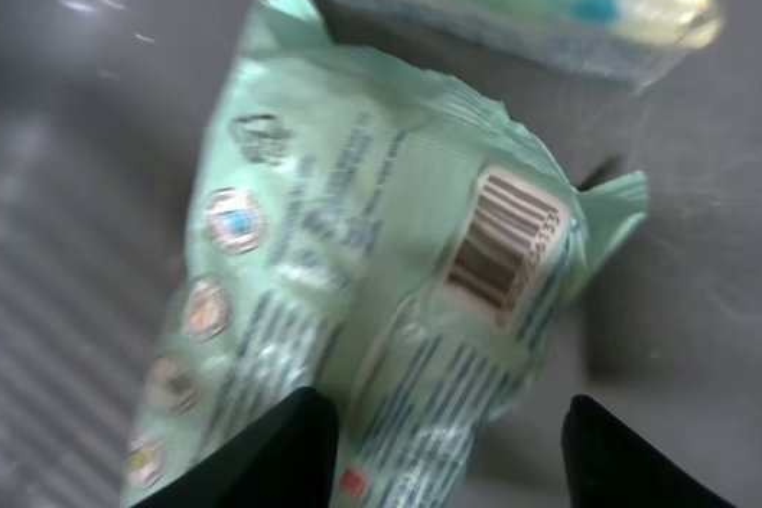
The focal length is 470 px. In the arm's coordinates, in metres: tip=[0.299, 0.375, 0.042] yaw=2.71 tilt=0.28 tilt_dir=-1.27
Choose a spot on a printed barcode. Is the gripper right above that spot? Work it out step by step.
Printed barcode: at (515, 231)
Spot straight below the gripper: (440, 415)
Gap right in the image ≈ 0.014 m
Gap up in the image ≈ 0.039 m
Image right, in the arm's axes = (cos(yaw), sin(yaw)) = (cos(2.71), sin(2.71)) = (-0.908, 0.418)
Image up, in the arm's axes = (-sin(yaw), cos(yaw)) = (-0.418, -0.908)
Move = gap right × image right + gap up × image up = 0.014 × (-0.908, 0.418) + 0.039 × (-0.418, -0.908) = (-0.029, -0.030) m
Target = tip + move = (0.299, 0.375) + (-0.029, -0.030) = (0.270, 0.345) m
Distance to move = √((-0.029)² + (-0.030)²) = 0.042 m
Lined up (within 0.02 m)? 0.042 ≥ 0.02, so no
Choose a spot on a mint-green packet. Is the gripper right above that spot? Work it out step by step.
Mint-green packet: at (400, 238)
Spot straight below the gripper: (440, 415)
Gap right in the image ≈ -0.006 m
Gap up in the image ≈ 0.038 m
Image right, in the arm's axes = (cos(yaw), sin(yaw)) = (cos(2.71), sin(2.71)) = (-0.908, 0.418)
Image up, in the arm's axes = (-sin(yaw), cos(yaw)) = (-0.418, -0.908)
Move = gap right × image right + gap up × image up = -0.006 × (-0.908, 0.418) + 0.038 × (-0.418, -0.908) = (-0.010, -0.037) m
Target = tip + move = (0.299, 0.375) + (-0.010, -0.037) = (0.289, 0.338) m
Distance to move = √((-0.010)² + (-0.037)²) = 0.038 m
Lined up (within 0.02 m)? 0.038 ≥ 0.02, so no
